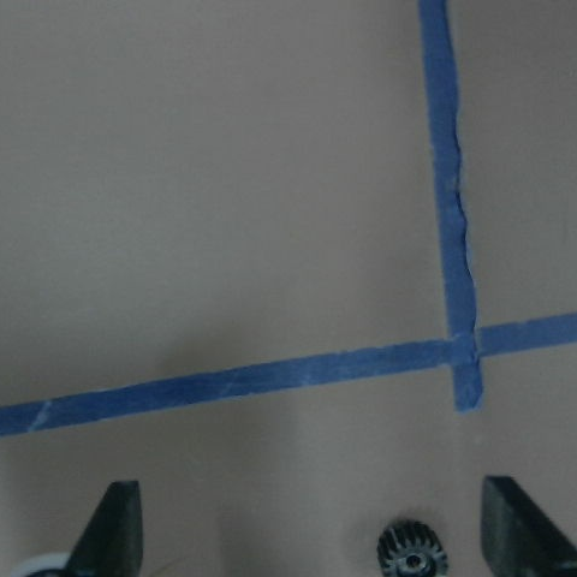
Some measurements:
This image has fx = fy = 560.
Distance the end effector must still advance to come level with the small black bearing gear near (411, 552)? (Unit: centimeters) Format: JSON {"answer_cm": 2}
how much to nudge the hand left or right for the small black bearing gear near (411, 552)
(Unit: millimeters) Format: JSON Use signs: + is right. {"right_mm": 36}
